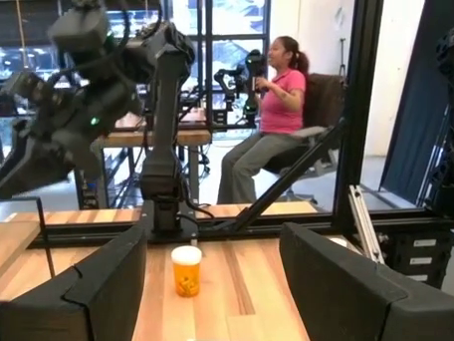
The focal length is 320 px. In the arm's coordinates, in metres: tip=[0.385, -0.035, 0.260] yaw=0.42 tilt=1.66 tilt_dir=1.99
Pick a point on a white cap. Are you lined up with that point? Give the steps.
White cap: pixel (186, 254)
Spot straight below the gripper: below the image
Gap right in the image ≈ -0.011 m
Gap up in the image ≈ 0.342 m
Image right, in the arm's axes = (cos(yaw), sin(yaw)) = (cos(0.42), sin(0.42)) = (0.913, 0.408)
Image up, in the arm's axes = (-sin(yaw), cos(yaw)) = (-0.408, 0.913)
Move = gap right × image right + gap up × image up = -0.011 × (0.913, 0.408) + 0.342 × (-0.408, 0.913) = (-0.150, 0.308) m
New position = tip + move = (0.385, -0.035) + (-0.150, 0.308) = (0.235, 0.273) m
Distance to move = √((-0.150)² + 0.308²) = 0.343 m
Lined up (within 0.02 m)? 0.343 ≥ 0.02, so no
